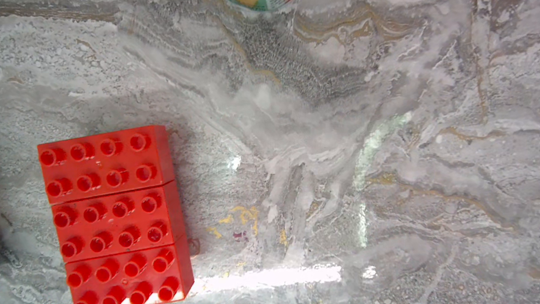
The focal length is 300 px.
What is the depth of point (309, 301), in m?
0.218
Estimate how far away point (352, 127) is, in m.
0.207
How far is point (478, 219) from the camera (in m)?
0.215
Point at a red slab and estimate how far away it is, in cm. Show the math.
Location: (129, 220)
Edges: (58, 235), (181, 210)
Size in the image = sqrt((181 - 58)^2 + (235 - 210)^2) = 126 px
True size ≈ 6.9 cm
Depth = focal length * true size / size in the image = 300 * 6.9 / 126 = 16.4 cm
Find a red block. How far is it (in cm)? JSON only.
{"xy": [114, 162], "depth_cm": 16.9}
